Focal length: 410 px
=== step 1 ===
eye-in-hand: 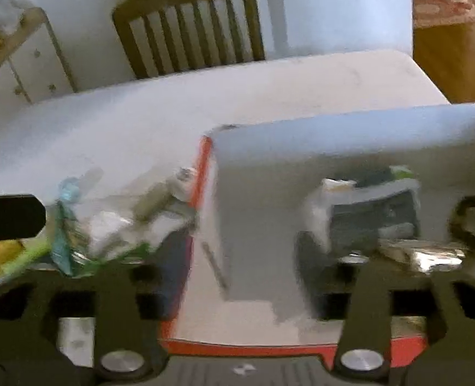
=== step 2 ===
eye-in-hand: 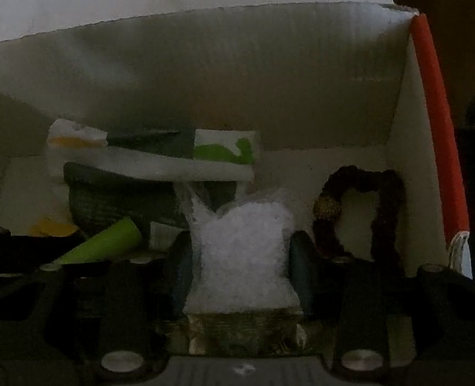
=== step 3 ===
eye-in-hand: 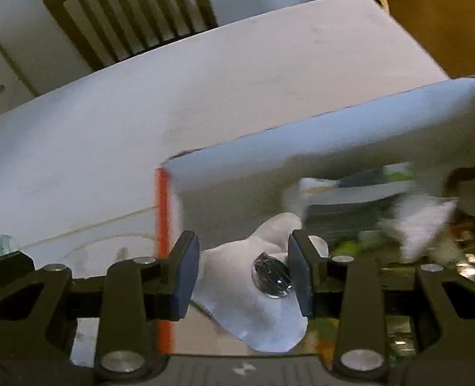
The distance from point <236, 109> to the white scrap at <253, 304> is 37.7 centimeters.
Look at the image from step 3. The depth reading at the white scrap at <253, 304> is 13.9 centimeters.
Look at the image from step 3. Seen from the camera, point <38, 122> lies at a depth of 60.9 centimeters.
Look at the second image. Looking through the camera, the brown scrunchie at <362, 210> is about 21.0 centimeters away.
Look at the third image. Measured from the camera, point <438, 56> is 141.4 centimeters away.
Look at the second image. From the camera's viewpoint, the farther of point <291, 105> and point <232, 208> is point <291, 105>.
